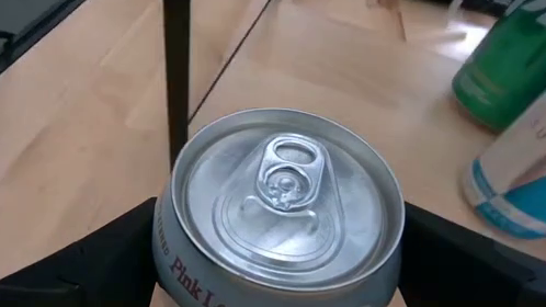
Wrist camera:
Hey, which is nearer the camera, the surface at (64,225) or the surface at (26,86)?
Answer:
the surface at (64,225)
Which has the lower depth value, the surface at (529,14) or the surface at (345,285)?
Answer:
the surface at (345,285)
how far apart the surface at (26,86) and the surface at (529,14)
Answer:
~12.7 inches
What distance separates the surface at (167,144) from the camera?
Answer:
~9.4 inches
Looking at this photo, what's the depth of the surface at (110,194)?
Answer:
~8.0 inches
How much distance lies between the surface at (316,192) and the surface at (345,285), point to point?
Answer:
~0.8 inches
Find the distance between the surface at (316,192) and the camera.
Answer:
~3.3 inches
